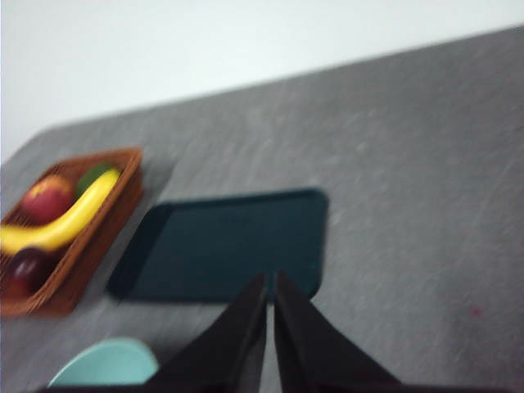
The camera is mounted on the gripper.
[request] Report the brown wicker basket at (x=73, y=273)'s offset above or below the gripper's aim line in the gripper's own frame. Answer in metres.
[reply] down by 0.177
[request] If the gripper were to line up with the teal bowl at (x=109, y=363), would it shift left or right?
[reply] left
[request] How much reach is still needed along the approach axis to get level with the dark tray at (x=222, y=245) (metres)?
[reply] 0.295
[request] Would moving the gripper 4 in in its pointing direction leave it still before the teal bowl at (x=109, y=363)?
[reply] yes
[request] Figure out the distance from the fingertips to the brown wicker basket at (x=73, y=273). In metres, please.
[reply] 0.404
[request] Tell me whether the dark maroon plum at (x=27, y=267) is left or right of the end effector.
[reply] left
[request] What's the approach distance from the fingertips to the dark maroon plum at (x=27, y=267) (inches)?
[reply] 10.8
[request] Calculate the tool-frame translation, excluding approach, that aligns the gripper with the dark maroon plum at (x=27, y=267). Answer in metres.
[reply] left by 0.285, down by 0.166
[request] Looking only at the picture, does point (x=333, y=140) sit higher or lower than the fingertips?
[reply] higher
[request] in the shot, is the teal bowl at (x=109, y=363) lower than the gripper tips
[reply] yes
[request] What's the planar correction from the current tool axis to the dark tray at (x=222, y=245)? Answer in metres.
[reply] left by 0.057, down by 0.148
